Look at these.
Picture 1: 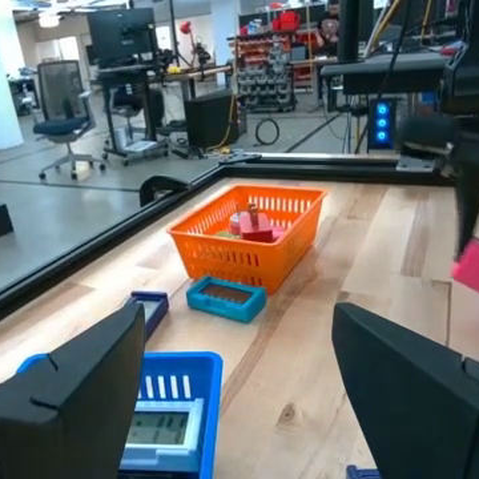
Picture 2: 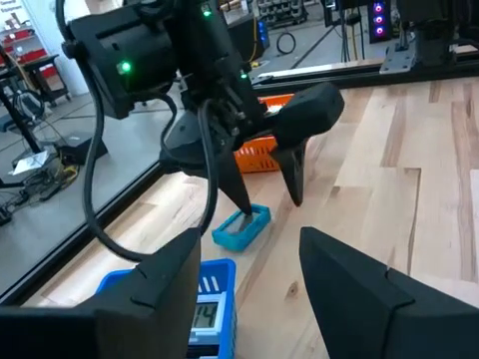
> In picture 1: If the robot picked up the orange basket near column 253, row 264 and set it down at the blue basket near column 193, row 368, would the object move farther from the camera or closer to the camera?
closer
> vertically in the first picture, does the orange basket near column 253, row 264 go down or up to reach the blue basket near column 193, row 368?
down
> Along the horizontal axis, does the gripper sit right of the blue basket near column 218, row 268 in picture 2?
yes
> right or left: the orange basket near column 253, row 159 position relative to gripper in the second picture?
right
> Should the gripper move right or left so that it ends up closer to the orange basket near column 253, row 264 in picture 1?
right
